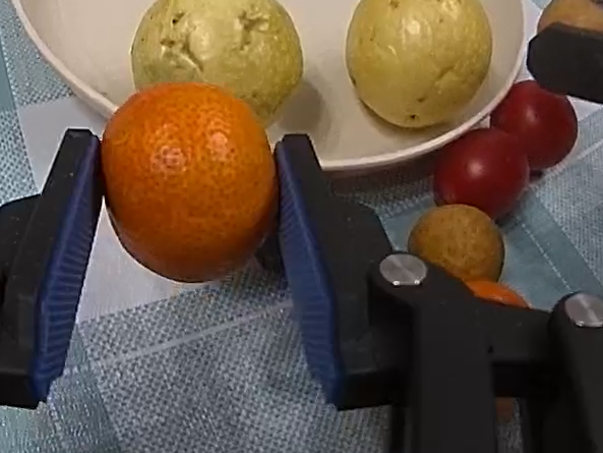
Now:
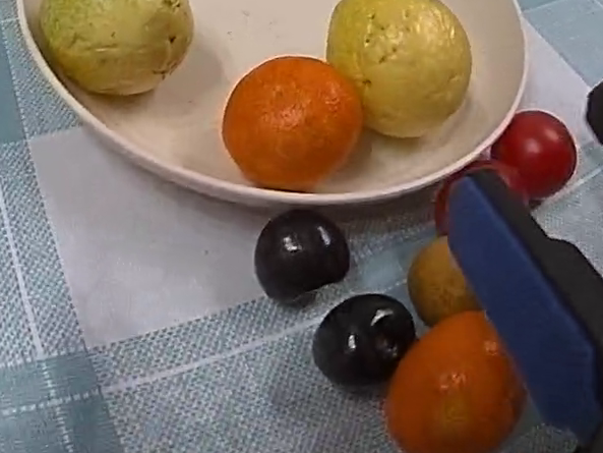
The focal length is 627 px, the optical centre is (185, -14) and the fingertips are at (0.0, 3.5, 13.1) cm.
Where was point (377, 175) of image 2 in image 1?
[379, 144]
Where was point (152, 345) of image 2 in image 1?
[143, 318]
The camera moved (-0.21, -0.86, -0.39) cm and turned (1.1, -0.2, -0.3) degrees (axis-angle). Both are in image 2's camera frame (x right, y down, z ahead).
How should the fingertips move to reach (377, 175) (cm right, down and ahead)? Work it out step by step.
Same point in image 1: (379, 144)
Lens distortion: too large to triangulate
Depth ≈ 21.9 cm
Right of the camera ≈ 7.2 cm
Down from the camera ≈ 7.1 cm
From the fingertips = (right, down, depth) - fingertips = (7.2, 7.1, 21.9) - (0.0, 3.5, 13.1) = (7.2, 3.6, 8.8) cm
Between the fingers? no
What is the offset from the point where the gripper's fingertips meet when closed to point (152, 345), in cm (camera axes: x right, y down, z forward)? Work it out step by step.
Same point in image 1: (143, 318)
Lens distortion: too large to triangulate
Depth ≈ 17.1 cm
Right of the camera ≈ -1.0 cm
Down from the camera ≈ 11.1 cm
From the fingertips = (right, down, depth) - fingertips = (-1.0, 11.1, 17.1) - (0.0, 3.5, 13.1) = (-1.0, 7.6, 4.0) cm
Between the fingers? no
